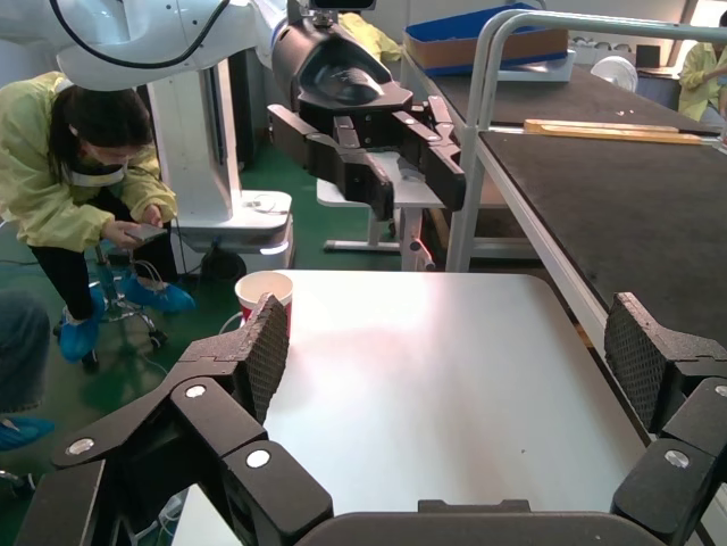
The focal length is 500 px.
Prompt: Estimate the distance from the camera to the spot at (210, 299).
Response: It's roughly 2.33 metres from the lens.

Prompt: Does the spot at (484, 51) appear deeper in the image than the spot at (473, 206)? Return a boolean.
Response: False

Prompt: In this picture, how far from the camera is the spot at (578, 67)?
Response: The depth is 2.15 metres.

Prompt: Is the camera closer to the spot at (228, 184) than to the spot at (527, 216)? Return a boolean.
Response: False

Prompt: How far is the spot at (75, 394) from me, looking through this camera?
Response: The camera is 1.84 metres from the spot at (75, 394).

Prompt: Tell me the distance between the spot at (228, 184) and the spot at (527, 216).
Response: Straight line: 1.88 metres.

